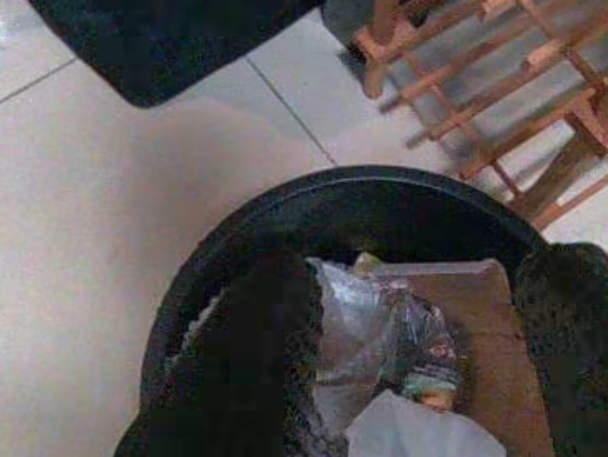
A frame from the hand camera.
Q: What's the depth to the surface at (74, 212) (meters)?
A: 0.609 meters
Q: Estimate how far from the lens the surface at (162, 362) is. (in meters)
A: 0.344 meters
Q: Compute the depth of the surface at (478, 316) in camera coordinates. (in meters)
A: 0.384 meters
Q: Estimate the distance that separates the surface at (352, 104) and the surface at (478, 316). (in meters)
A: 0.311 meters
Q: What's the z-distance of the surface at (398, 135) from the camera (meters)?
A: 0.631 meters
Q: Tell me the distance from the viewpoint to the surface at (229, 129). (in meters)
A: 0.631 meters
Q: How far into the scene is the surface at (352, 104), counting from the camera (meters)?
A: 0.640 meters
